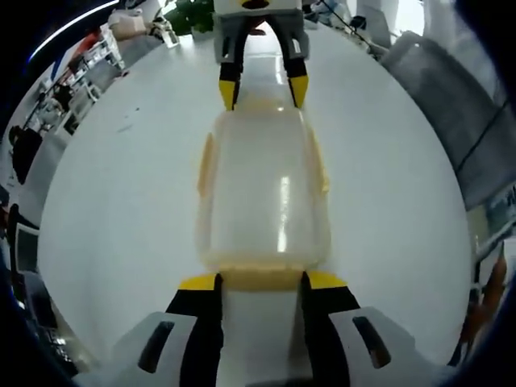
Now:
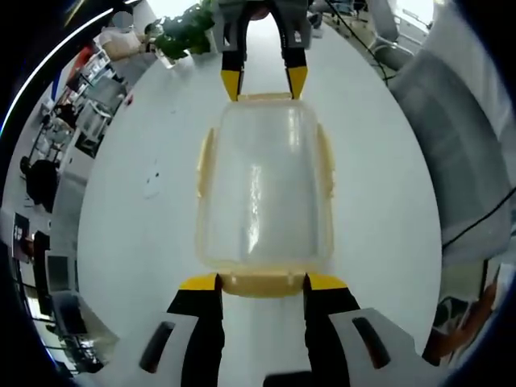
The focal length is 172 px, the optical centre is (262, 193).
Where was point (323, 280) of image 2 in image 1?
on the gripper
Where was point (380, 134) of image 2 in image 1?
[373, 81]
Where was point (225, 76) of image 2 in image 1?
moved
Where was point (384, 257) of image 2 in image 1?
[408, 175]
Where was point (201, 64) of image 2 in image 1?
[202, 44]
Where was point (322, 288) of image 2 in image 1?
on the gripper
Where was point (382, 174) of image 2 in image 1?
[381, 103]
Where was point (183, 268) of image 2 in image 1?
[132, 190]
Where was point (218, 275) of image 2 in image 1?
on the gripper
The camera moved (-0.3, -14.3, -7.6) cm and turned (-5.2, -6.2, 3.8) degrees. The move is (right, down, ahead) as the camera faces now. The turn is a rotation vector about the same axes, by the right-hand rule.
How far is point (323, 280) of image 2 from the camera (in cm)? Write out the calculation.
In image 1: it moves with the camera, so can't triangulate
Depth by eye ≈ 8.8 cm
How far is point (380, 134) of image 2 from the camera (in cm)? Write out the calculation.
In image 1: (373, 81)
Lens distortion: too large to triangulate
Depth by eye ≈ 26.1 cm
